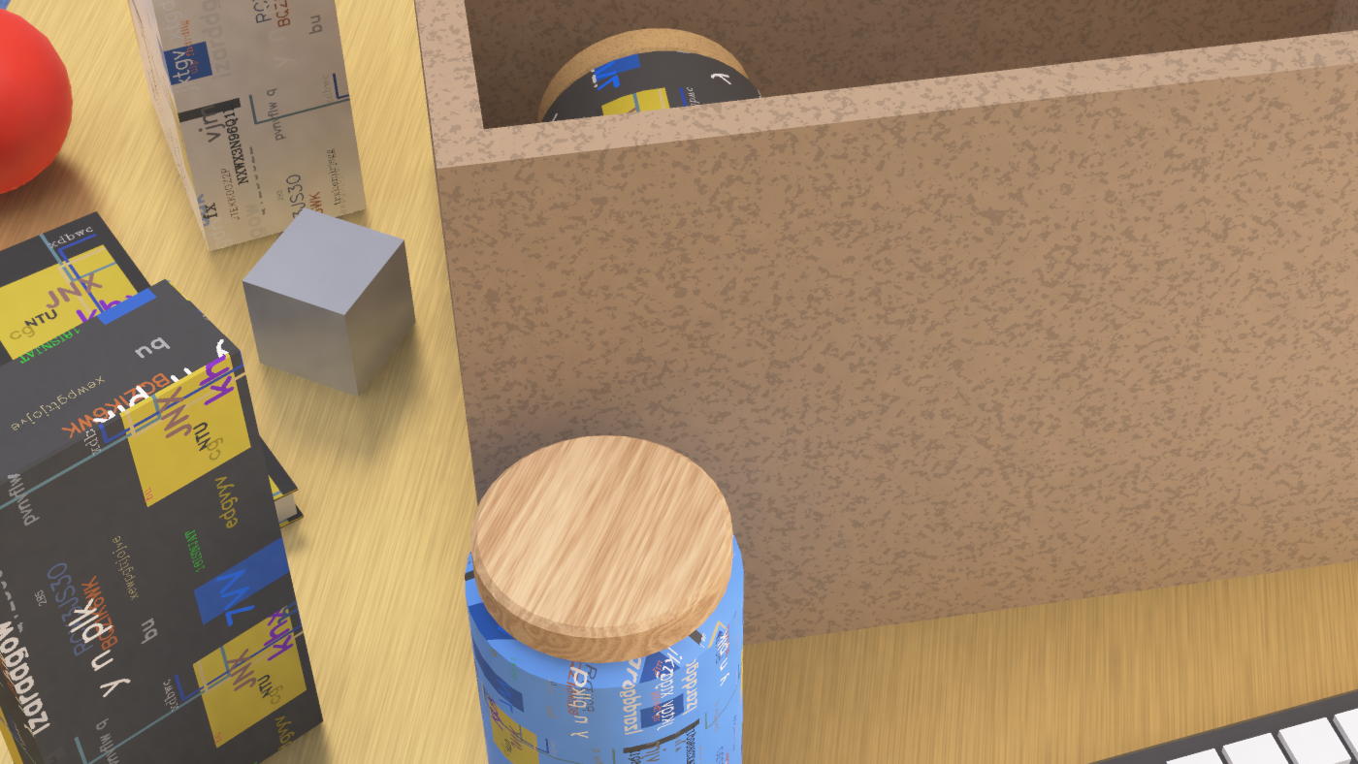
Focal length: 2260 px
**Tell me how far it is between the block at (330, 302) and the spot at pixel (774, 358).**
Around 8.4 inches

**Guess how far the jar at (606, 609) is from the lens.**
Around 23.4 inches

**Determine whether the spot at pixel (870, 411) is positioned at a distance of less than 20 inches from the camera.**
No

**For the spot at pixel (581, 395) and the block at (330, 302), whose distance to the camera is larger?**
The block at (330, 302)

**What's the depth to the spot at pixel (1296, 406)?**
Around 27.5 inches

**Checking: how far is the spot at pixel (930, 495) from my camera right now?**
Around 27.7 inches

**Camera distance of the spot at pixel (774, 358)?**
Around 25.4 inches

